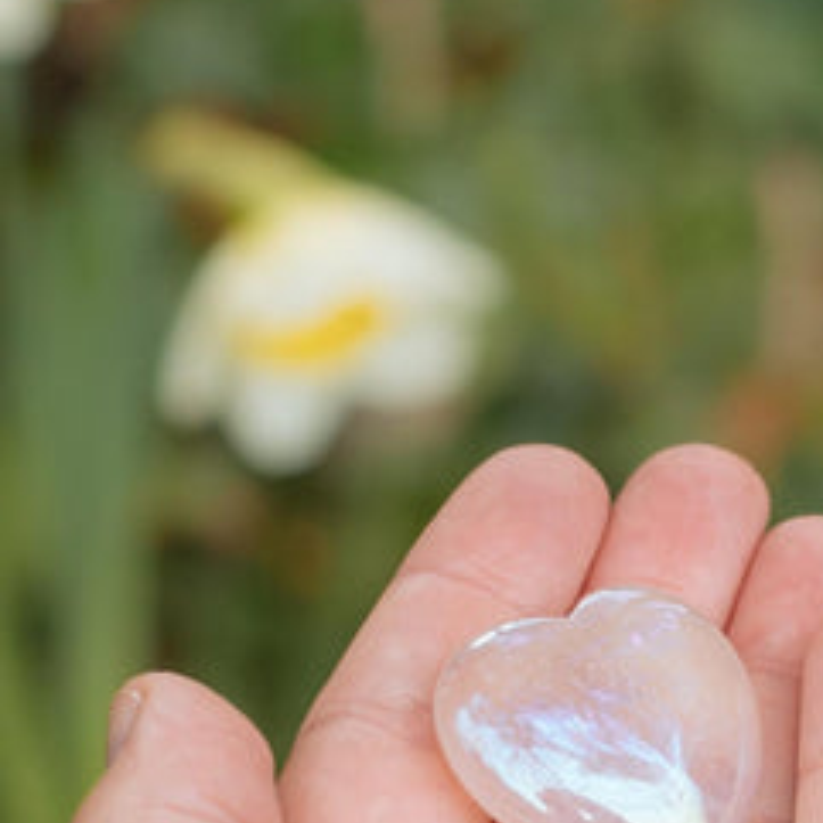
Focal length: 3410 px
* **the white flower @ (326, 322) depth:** 57.0 cm
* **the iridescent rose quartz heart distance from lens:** 45.6 cm
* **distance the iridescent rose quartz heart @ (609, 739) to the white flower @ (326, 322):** 14.3 cm
